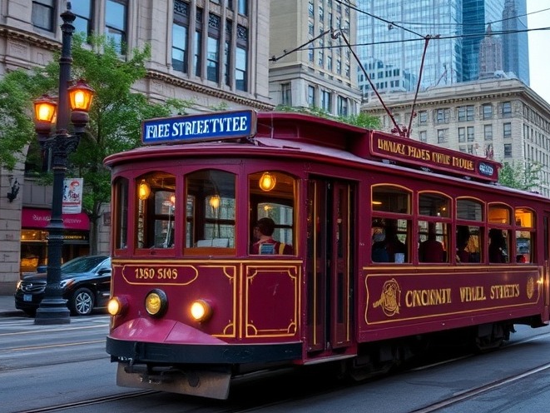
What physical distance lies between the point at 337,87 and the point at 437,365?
186 feet

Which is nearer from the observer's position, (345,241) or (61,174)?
(345,241)

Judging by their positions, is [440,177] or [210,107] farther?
[210,107]

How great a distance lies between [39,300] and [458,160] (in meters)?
12.6

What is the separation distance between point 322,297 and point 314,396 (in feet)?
3.54

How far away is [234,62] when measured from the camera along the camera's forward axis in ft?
133

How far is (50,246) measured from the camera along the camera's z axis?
17743 mm

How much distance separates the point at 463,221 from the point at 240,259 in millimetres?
4337

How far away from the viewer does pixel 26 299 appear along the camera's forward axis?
19.7 m

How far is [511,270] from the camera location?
12.0 meters

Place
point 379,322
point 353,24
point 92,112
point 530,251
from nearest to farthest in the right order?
1. point 379,322
2. point 530,251
3. point 92,112
4. point 353,24

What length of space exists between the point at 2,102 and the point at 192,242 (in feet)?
56.3

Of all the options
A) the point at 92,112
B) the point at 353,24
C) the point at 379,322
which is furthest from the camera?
the point at 353,24

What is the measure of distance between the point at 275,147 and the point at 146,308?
2090mm

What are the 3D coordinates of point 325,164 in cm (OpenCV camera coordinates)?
(55, -45, 813)

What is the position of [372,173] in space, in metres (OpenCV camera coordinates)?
(1.14, -0.38, 8.84)

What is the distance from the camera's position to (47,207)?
99.1 feet

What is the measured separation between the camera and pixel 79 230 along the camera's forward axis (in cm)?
3175

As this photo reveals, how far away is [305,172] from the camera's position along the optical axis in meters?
7.89

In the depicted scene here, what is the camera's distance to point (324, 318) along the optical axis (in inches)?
318

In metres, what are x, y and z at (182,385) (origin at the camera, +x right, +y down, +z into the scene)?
(-0.90, 1.74, 7.43)

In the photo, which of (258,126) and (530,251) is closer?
(258,126)

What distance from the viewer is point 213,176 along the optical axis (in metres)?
7.79
